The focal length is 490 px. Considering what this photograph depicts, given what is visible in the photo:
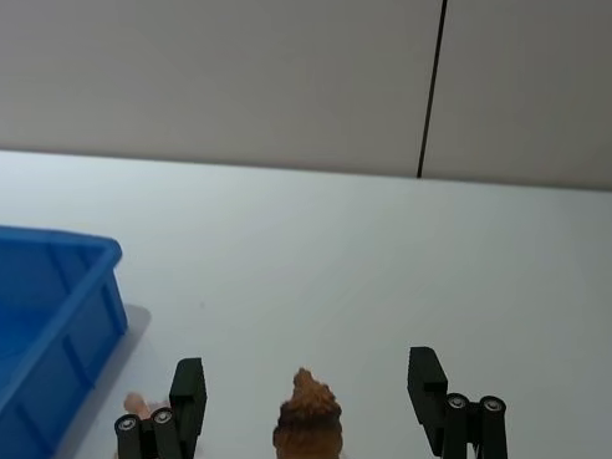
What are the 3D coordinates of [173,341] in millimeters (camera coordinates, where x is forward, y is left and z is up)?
(356, 98, -83)

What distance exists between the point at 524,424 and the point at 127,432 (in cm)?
25.8

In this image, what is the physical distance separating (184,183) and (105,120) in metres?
0.129

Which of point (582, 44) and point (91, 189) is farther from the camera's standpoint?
point (91, 189)

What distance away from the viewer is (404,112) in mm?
496

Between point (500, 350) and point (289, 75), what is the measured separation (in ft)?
1.049

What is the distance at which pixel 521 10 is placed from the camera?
0.426 meters

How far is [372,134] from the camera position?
0.516 meters

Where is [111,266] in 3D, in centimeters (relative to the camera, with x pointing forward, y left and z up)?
(31.4, 12.6, -2.4)

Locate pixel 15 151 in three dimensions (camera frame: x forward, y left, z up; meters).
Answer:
(0.594, 0.359, 0.097)

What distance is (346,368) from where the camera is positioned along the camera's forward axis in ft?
1.108

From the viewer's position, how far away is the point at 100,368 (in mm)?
329

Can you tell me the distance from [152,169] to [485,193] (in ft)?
1.175

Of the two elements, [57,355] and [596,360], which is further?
[596,360]

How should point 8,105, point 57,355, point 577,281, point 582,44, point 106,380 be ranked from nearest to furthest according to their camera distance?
point 57,355, point 106,380, point 577,281, point 582,44, point 8,105

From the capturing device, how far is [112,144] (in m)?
0.572

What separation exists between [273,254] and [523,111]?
0.277 m

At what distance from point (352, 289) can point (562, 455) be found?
0.181 m

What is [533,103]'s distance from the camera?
0.471 metres

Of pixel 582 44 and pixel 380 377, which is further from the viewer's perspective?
pixel 582 44

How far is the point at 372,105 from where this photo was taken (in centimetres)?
49.7

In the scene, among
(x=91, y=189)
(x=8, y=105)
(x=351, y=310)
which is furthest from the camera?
(x=8, y=105)

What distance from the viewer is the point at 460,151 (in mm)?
511
